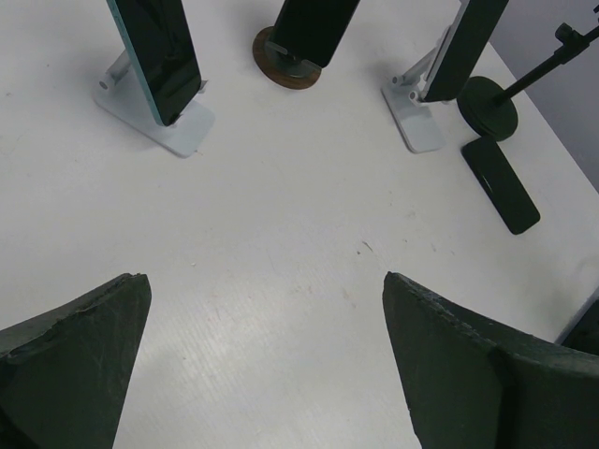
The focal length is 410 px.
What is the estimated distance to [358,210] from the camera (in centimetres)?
47.9

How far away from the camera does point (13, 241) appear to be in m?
0.311

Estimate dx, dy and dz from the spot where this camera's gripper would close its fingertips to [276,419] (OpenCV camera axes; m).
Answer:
(-0.007, 0.153, 0.207)

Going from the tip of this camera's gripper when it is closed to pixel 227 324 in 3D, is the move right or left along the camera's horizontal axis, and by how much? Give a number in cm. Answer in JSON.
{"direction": "left", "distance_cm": 5.2}

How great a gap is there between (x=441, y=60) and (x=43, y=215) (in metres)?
0.452

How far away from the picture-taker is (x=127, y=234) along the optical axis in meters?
0.353

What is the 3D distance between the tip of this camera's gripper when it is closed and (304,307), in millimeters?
265

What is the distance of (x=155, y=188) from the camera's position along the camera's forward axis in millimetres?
380

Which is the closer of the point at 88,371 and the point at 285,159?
the point at 88,371

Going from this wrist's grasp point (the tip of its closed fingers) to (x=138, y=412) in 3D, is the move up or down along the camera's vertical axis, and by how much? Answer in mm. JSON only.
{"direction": "down", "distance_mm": 129}

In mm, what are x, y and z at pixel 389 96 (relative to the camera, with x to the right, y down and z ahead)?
(122, -174, 565)

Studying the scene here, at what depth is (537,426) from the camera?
0.065m

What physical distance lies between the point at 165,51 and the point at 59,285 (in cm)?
20.9

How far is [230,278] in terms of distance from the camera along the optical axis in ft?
1.253

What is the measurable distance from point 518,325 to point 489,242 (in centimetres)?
11.0

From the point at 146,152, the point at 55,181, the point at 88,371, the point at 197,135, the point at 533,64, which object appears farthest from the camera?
the point at 533,64

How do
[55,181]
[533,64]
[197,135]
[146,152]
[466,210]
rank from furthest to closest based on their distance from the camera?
[533,64]
[466,210]
[197,135]
[146,152]
[55,181]

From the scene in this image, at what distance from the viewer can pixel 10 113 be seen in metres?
0.344

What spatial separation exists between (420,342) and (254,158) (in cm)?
35.4

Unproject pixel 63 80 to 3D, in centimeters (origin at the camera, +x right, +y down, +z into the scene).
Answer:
(-23.0, -14.0, 37.6)

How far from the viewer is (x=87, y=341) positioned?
97 millimetres

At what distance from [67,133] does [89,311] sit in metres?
0.327

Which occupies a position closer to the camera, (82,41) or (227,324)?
(227,324)

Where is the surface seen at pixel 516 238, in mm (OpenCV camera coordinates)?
(299, 19, 585)

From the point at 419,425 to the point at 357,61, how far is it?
0.539 metres

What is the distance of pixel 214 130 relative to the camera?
43.2 cm

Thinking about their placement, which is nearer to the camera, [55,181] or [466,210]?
[55,181]
